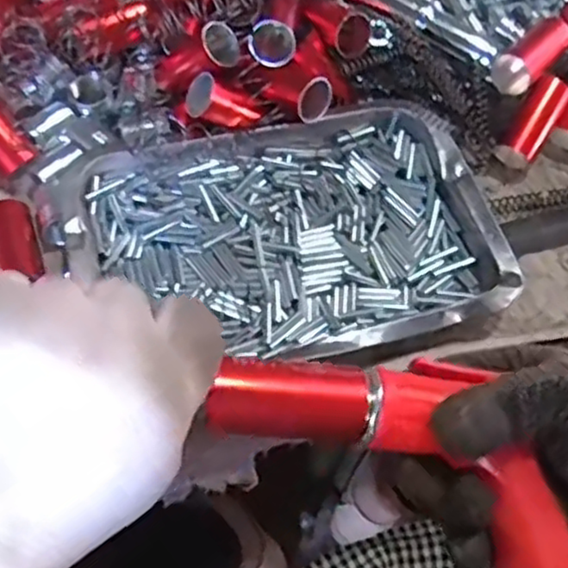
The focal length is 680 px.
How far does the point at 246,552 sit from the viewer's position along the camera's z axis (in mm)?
824

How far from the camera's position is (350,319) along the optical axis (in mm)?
412

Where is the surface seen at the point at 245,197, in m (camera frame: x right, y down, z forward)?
(-0.025, -0.056, 0.444)

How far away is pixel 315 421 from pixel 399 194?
242 millimetres

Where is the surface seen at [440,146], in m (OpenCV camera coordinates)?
(0.106, -0.093, 0.456)

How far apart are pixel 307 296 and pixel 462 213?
0.377 feet

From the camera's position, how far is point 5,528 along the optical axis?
20.4cm

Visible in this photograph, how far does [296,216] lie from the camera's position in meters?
0.445

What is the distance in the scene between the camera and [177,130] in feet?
1.497

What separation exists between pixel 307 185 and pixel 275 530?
0.585 metres

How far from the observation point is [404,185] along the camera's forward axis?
18.07 inches

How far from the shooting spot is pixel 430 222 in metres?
0.447

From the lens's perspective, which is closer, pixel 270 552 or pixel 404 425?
pixel 404 425

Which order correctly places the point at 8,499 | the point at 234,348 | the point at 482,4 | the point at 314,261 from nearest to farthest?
the point at 8,499, the point at 234,348, the point at 314,261, the point at 482,4

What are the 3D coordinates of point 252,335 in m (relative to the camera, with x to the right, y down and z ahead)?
(-0.018, 0.030, 0.399)

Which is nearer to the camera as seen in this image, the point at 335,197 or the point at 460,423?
the point at 460,423

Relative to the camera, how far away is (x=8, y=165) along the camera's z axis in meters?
0.446

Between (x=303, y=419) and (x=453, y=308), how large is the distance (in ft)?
0.574

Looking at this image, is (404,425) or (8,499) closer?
(8,499)

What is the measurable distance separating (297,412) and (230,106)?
26.1 cm

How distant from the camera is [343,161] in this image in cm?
46.6

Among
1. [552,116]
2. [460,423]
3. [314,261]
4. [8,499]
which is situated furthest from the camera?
[552,116]

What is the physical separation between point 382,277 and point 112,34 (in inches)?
9.62
